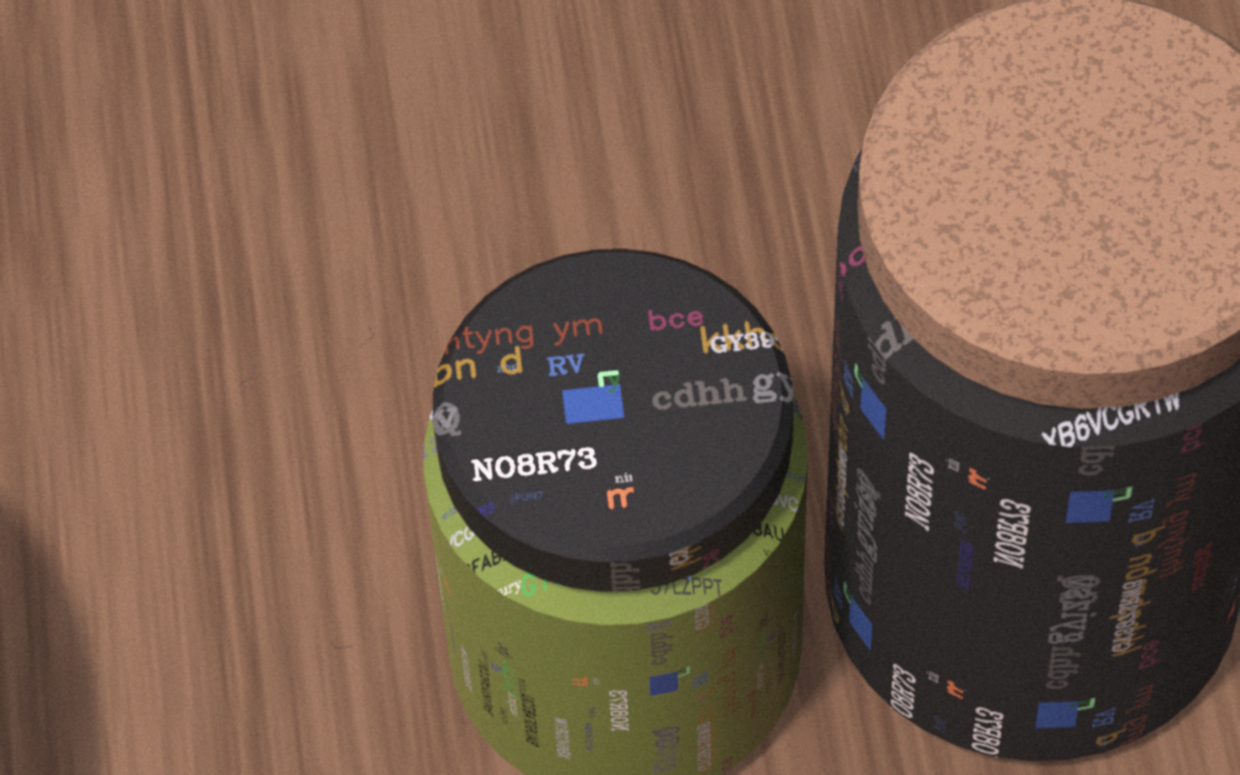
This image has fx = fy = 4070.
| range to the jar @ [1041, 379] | 64.6cm. |
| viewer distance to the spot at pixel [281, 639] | 78.3cm. |
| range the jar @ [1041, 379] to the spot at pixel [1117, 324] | 1.5cm. |
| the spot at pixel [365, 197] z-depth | 83.4cm. |
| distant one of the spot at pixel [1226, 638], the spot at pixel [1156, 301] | The spot at pixel [1226, 638]. |
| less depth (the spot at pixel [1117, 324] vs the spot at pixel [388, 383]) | The spot at pixel [1117, 324]. |
